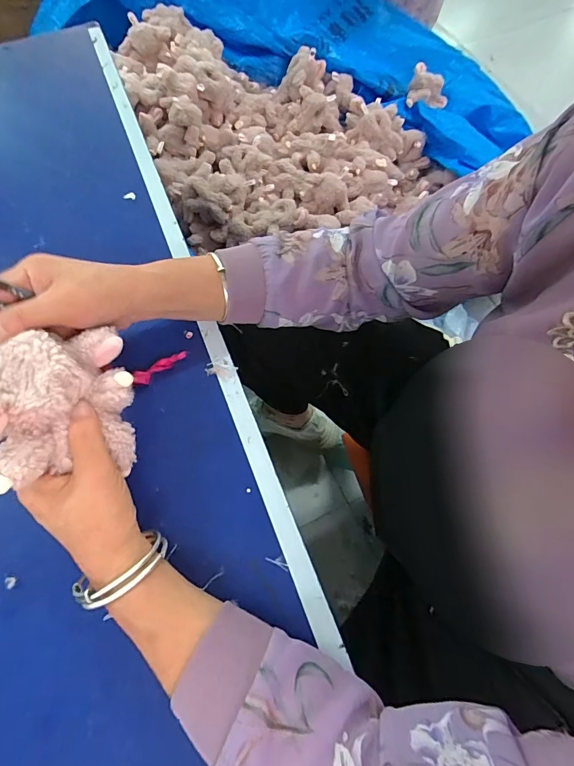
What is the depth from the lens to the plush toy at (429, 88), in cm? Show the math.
Edge pixels: (423, 63), (424, 104)
Physical span across the view ≈ 11.1 cm
Apparent span = √((424 - 423)² + (104 - 63)²) = 41 px
Focal length ≈ 390 px
Depth = focal length · physical span / apparent span = 390 · 11.1 / 41 = 105.6 cm
